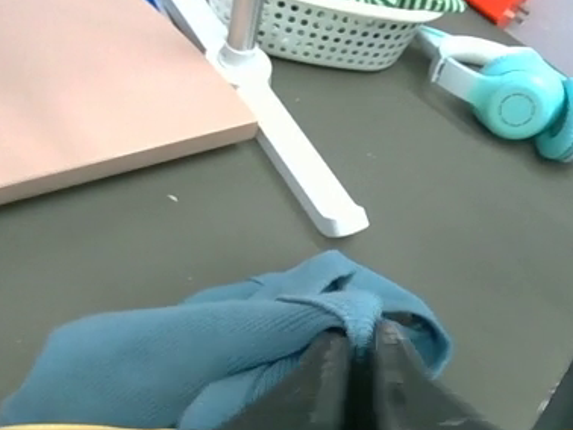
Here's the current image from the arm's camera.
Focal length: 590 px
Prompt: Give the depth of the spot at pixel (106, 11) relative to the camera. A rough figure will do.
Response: 53cm.

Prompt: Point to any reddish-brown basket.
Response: Not in view.

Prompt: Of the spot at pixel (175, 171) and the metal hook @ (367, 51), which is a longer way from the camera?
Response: Can't see any metal hook.

